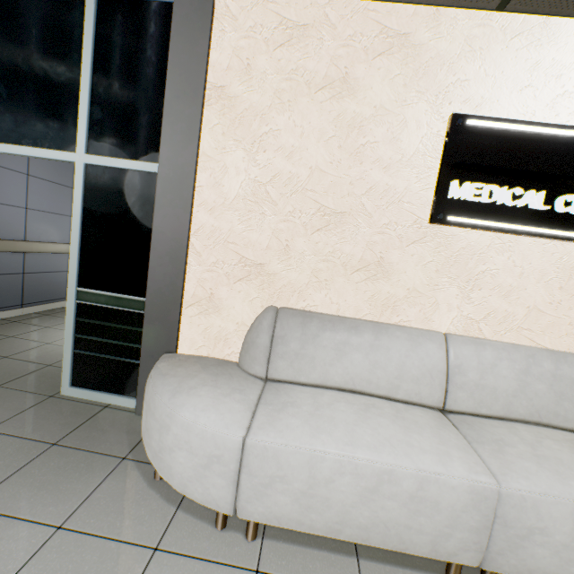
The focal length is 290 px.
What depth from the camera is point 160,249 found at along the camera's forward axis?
2.25 metres

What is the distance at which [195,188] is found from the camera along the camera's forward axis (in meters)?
2.21

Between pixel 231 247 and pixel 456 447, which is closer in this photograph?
pixel 456 447

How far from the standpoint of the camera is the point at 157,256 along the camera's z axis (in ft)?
7.40

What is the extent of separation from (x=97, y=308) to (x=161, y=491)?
5.07ft

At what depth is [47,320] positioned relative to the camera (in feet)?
14.2

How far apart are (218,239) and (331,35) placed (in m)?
1.66

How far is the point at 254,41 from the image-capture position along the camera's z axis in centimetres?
207

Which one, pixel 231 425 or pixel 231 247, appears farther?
pixel 231 247

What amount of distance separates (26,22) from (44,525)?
348 centimetres

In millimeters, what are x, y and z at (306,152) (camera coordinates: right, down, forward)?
(142, -989, 2117)

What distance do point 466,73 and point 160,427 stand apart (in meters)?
2.99

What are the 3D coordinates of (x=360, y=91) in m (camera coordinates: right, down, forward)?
(0.53, -1.40, 2.04)

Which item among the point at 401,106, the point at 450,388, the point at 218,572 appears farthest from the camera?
the point at 401,106

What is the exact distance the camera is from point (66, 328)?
2461 mm

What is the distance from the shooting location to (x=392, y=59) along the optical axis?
2010mm

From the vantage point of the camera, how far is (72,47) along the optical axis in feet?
7.40

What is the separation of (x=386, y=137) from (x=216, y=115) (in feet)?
4.13

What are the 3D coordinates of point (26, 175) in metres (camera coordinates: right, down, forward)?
(-3.81, -1.63, 4.20)

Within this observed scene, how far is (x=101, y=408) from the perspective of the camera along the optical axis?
7.92 ft

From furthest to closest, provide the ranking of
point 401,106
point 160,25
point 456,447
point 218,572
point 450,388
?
point 160,25, point 401,106, point 450,388, point 456,447, point 218,572

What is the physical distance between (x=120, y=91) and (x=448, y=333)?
10.2 feet
